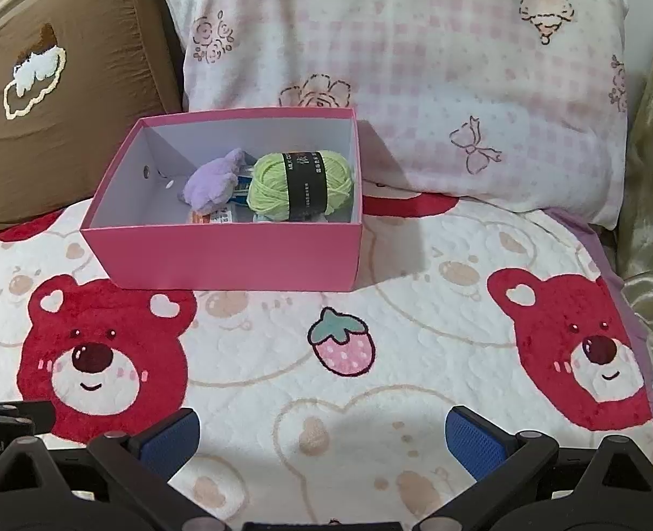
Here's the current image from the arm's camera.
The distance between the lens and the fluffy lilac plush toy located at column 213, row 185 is 440 millimetres.
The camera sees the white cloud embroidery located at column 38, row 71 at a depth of 420 millimetres.
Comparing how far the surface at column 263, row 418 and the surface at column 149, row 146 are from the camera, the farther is the surface at column 149, row 146.
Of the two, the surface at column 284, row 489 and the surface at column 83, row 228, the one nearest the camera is the surface at column 284, row 489.
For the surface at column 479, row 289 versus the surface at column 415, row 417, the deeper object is the surface at column 479, row 289.
